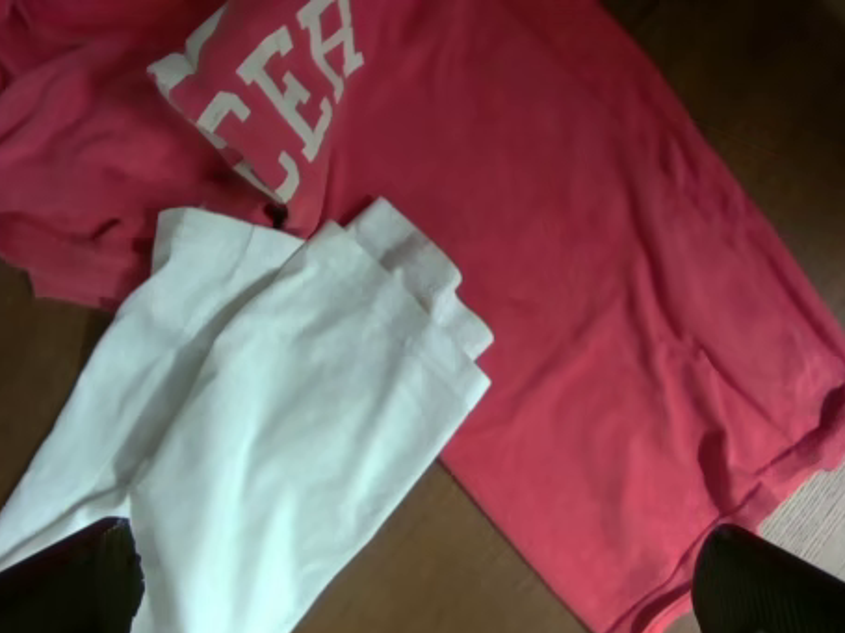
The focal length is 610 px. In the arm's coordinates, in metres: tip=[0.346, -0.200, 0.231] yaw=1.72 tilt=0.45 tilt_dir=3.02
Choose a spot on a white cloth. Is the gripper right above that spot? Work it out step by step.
White cloth: at (283, 383)
Going straight down, the gripper lands at: (365, 403)
Error right in the picture ≈ -0.041 m
Error up in the picture ≈ 0.010 m
Picture right, in the arm's axes = (cos(yaw), sin(yaw)) = (cos(1.72), sin(1.72)) = (-0.149, 0.989)
Picture up, in the arm's axes = (-sin(yaw), cos(yaw)) = (-0.989, -0.149)
Move = error right × picture right + error up × picture up = -0.041 × (-0.149, 0.989) + 0.010 × (-0.989, -0.149) = (-0.004, -0.042) m
Goal = tip + move = (0.346, -0.200) + (-0.004, -0.042) = (0.342, -0.242) m
Length of the move = √((-0.004)² + (-0.042)²) = 0.042 m
Lined up (within 0.02 m)? 0.042 ≥ 0.02, so no
